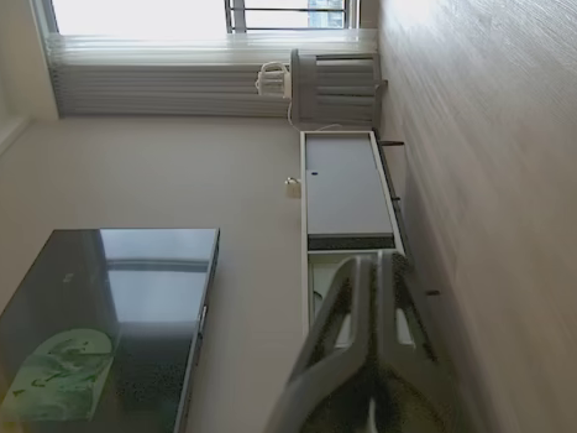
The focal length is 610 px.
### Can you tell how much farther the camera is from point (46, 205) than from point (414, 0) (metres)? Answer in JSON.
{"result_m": 0.67}

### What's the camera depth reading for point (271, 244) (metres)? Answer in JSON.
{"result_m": 2.58}

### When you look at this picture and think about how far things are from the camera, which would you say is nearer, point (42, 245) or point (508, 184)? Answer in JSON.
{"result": "point (508, 184)"}

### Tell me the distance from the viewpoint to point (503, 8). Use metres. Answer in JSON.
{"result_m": 1.35}

